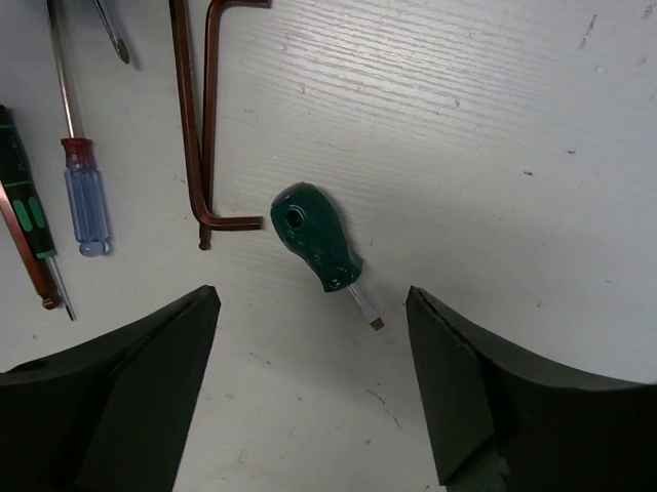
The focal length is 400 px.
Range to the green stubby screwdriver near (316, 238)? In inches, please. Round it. roughly 8 inches
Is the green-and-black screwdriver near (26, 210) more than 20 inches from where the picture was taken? no
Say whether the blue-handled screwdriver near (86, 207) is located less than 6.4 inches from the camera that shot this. no
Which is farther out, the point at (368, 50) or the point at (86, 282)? the point at (86, 282)
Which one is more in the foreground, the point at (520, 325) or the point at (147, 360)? the point at (147, 360)
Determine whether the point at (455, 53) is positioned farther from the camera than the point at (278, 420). no
